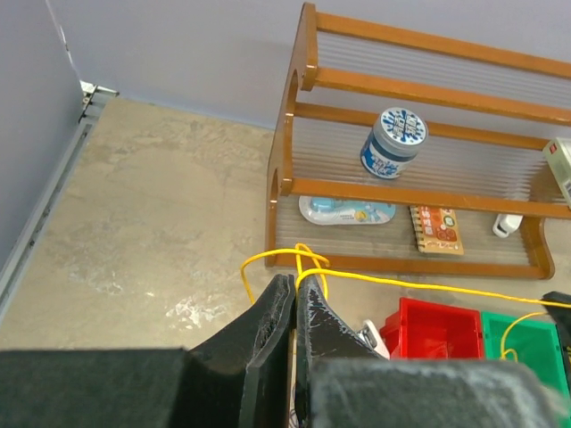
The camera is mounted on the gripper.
deeper object, the spot at (9, 111) vs the spot at (59, 91): the spot at (59, 91)
the spot at (217, 146) z-depth: 668 mm
depth of the spot at (442, 206): 488 mm
farther object (the spot at (92, 137) | the spot at (552, 188)): the spot at (92, 137)
estimated depth of the spot at (267, 40): 556 mm
